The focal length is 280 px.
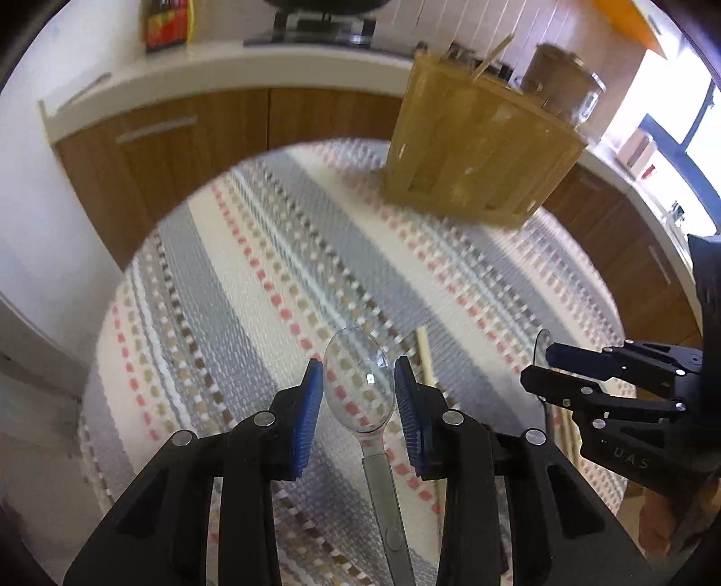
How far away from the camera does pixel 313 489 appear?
13.5cm

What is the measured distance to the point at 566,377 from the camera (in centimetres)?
12.1

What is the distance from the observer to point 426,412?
8.2 centimetres

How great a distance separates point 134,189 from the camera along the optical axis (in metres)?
0.336

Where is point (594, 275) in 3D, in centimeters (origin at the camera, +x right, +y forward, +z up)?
(34.0, 29.4, 3.4)

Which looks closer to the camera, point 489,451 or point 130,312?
point 489,451

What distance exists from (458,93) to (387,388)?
0.721ft

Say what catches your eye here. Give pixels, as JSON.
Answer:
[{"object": "clear spoon", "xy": [356, 383]}]

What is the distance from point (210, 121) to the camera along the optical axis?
0.296m

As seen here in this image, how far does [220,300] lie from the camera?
0.183 metres

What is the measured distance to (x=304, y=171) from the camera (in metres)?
0.266

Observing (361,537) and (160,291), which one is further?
(160,291)

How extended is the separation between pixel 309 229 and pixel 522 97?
0.696 feet

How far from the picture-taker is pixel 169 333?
6.38 inches

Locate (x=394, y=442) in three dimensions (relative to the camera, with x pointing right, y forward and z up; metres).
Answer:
(0.021, 0.158, -0.091)

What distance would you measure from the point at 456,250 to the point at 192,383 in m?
0.244

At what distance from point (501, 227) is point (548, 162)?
10.0cm

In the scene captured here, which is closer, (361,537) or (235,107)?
(361,537)
